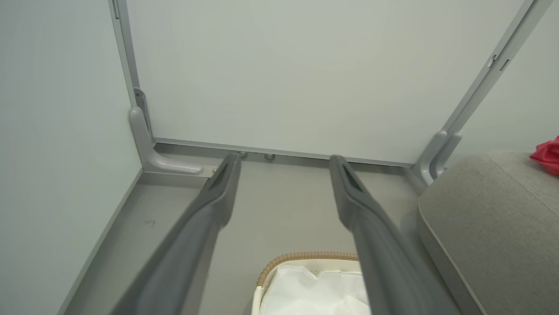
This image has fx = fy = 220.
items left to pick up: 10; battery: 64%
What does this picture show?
It shows a gripper's view of a floor area enclosed by pale panels, with a white-lined container at the bottom and a padded grey object on the right.
the spot at column 96, row 125 or the spot at column 247, row 305 nearer to camera
The spot at column 96, row 125
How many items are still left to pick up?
10 items
what is distance of the spot at column 73, row 44 to the camera
29.6 cm
Please tell me the depth of the spot at column 472, row 281 as seen from the camera.
44.9 cm
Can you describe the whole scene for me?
Two dark grey gripper fingers reach into a space with a grey floor and pale panels in metal frames standing around it. Below them is a container with a tan rim and white material inside. On the right is a grey, upholstered-looking piece with something bright red on top of it.
